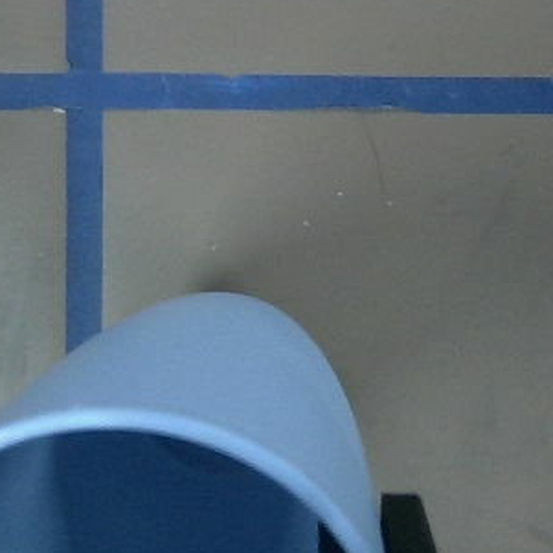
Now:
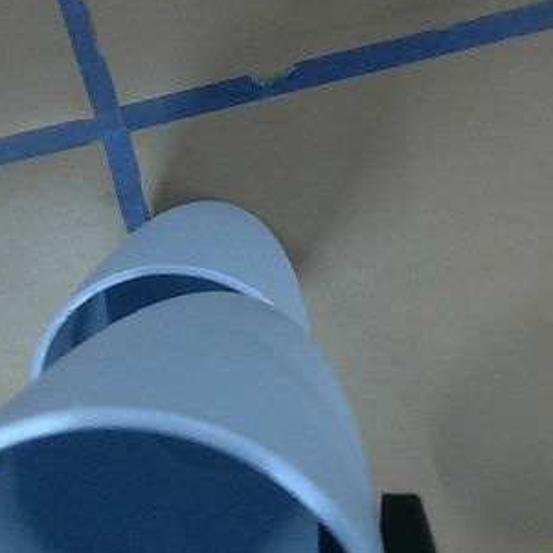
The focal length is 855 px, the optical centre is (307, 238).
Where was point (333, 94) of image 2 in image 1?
out of view
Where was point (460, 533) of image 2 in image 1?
out of view
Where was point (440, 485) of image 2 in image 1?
out of view
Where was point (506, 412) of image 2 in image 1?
out of view
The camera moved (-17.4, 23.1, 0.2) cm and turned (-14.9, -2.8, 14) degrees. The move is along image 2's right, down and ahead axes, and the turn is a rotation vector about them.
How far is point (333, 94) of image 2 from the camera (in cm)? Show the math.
Match in image 1: out of view, so can't triangulate
Estimated depth ≈ 30.9 cm
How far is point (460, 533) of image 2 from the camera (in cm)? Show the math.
Match in image 1: out of view, so can't triangulate
Estimated depth ≈ 37.0 cm
